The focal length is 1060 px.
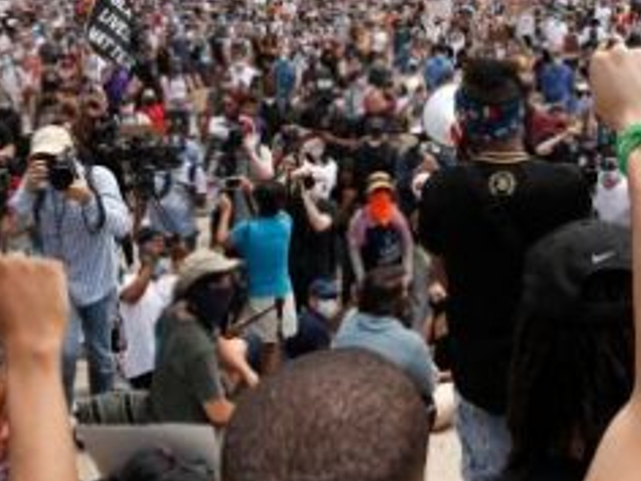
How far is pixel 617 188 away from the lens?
26.1 ft

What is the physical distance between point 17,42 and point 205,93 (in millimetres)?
10315

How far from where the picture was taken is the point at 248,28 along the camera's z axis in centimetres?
3488

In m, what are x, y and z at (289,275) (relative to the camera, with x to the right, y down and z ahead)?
(-0.23, 0.27, 8.43)

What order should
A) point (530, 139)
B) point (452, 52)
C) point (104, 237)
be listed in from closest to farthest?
1. point (104, 237)
2. point (530, 139)
3. point (452, 52)

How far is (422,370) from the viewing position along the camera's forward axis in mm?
5636

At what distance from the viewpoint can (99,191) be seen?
6901mm

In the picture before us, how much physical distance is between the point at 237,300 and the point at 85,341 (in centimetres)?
103

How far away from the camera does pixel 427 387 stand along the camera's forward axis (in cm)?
577

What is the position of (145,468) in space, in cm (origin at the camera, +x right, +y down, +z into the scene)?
(-83, 110, 539)

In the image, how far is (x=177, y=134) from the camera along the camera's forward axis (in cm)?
1289

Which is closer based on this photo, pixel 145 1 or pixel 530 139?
pixel 530 139

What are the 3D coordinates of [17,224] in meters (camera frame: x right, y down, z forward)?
(-1.85, -0.11, 6.89)

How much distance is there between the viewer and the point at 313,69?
18.6m

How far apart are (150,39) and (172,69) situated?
741 cm

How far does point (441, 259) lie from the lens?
154 inches

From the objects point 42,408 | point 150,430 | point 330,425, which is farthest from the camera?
point 150,430

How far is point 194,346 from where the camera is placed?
18.7ft

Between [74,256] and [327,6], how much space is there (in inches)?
1533

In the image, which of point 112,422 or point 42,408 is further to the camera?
point 112,422

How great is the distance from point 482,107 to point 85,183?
3.52m

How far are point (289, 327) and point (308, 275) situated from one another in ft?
3.92

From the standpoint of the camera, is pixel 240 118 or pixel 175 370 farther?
pixel 240 118
